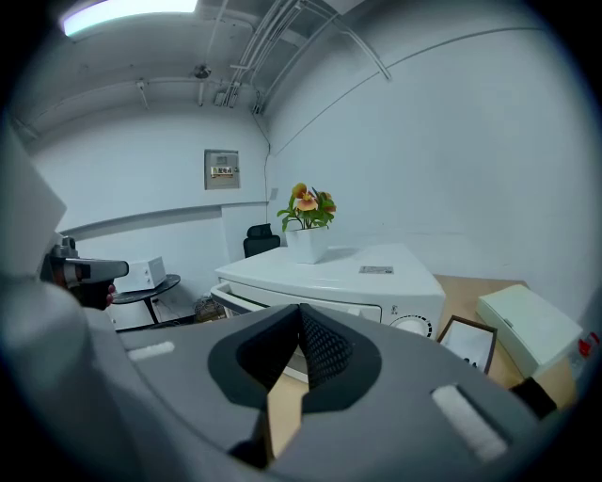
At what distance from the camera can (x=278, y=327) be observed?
0.074 meters

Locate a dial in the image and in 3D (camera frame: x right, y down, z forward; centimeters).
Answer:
(412, 324), at (12.1, 9.6, 11.7)

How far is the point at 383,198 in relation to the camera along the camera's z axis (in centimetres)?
83.5

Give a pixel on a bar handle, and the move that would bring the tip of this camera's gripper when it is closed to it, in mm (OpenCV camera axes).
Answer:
(231, 297), offset (-110, 50, 108)

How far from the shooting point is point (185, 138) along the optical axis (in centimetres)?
128.8

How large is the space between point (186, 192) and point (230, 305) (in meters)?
1.832

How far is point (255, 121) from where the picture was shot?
5.814ft

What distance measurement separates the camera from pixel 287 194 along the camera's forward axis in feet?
5.756

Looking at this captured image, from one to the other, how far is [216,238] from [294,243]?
1.764m

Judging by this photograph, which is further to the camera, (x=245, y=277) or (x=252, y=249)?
(x=252, y=249)

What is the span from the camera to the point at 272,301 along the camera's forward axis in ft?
0.721

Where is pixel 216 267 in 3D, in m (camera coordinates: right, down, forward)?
(-1.107, 0.410, 1.678)

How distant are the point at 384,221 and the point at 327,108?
43.14 inches

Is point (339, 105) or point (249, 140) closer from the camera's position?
point (339, 105)

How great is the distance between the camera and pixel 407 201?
714mm

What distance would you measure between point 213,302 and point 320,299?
1.767 meters

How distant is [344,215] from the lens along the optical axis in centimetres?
111.3

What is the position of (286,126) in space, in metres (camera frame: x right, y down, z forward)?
(-0.191, -1.383, 1.526)

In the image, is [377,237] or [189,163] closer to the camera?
[377,237]
